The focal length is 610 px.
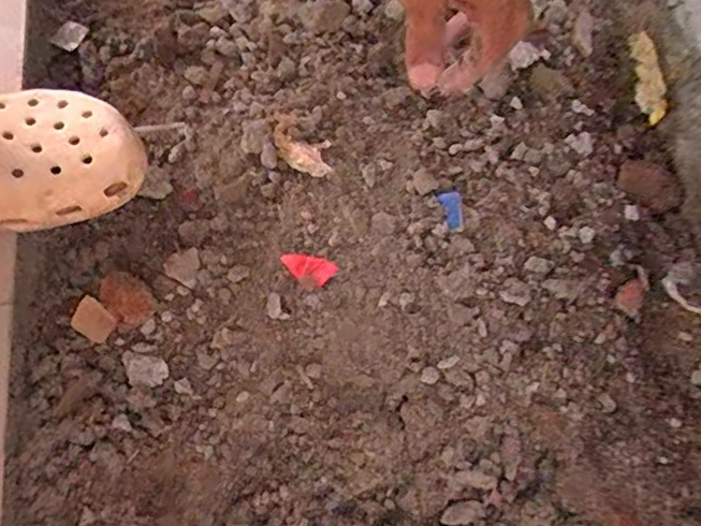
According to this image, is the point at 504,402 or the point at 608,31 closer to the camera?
the point at 504,402

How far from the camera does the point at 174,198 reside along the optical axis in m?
0.498

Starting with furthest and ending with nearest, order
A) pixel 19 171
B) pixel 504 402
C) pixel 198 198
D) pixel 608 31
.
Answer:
pixel 608 31 > pixel 198 198 > pixel 504 402 > pixel 19 171

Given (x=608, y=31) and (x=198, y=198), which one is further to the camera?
(x=608, y=31)

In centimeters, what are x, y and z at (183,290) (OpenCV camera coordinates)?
(-13.4, 2.2, 47.6)

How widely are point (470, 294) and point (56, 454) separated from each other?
0.326m

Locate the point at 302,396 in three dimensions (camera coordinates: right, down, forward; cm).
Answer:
(-3.6, 9.9, 44.9)

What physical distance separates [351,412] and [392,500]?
0.216 ft

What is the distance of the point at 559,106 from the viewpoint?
0.545 m

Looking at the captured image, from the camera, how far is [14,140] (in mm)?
416

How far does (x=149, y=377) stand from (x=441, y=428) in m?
0.220

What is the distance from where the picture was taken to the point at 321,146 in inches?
20.00

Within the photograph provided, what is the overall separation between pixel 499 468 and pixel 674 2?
1.247 feet

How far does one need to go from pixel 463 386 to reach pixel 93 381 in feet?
0.903

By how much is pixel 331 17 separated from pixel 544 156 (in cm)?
23.0

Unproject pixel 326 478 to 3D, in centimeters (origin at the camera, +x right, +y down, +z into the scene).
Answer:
(-1.7, 15.3, 43.1)

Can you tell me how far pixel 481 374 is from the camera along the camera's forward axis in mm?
461

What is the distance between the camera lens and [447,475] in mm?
439

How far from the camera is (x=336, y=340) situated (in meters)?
0.462

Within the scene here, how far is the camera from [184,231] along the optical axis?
1.610 feet

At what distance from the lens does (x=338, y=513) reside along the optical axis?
0.421 metres

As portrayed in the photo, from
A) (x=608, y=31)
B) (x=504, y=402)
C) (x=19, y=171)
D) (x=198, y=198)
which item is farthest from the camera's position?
(x=608, y=31)

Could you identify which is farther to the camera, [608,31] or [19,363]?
[608,31]
